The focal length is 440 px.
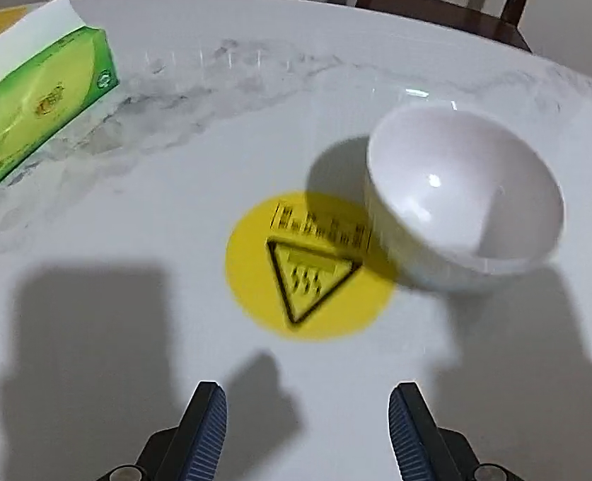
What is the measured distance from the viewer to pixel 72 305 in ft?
0.735

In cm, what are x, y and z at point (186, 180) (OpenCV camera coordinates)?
(-7.2, -4.0, 27.7)

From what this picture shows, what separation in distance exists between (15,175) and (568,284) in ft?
1.322

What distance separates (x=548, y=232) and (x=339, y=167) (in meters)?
0.143

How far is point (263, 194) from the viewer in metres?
0.274

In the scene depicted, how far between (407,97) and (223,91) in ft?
0.488

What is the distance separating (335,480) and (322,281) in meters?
0.108

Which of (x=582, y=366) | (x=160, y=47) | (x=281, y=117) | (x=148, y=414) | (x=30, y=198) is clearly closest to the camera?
(x=148, y=414)

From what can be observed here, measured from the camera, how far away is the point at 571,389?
0.213m

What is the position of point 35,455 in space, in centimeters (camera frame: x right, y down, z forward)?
(-13.8, 10.7, 17.6)

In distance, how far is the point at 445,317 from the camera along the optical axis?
9.24 inches

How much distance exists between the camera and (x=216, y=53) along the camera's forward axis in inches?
14.19

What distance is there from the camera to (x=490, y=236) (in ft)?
0.868

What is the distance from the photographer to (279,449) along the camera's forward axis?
0.191 m

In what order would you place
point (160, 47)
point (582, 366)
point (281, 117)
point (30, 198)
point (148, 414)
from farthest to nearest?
point (160, 47) > point (281, 117) > point (30, 198) > point (582, 366) > point (148, 414)

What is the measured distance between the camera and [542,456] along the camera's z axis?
0.190 m

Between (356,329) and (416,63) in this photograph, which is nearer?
(356,329)

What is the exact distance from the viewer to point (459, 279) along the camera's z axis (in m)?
0.200

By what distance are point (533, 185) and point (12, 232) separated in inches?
13.05

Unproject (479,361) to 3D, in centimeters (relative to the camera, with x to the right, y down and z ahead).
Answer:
(10.3, 6.6, 22.1)

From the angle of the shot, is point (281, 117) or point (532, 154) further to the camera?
point (281, 117)

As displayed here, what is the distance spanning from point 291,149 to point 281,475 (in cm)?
20.7

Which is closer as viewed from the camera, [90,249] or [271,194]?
[90,249]
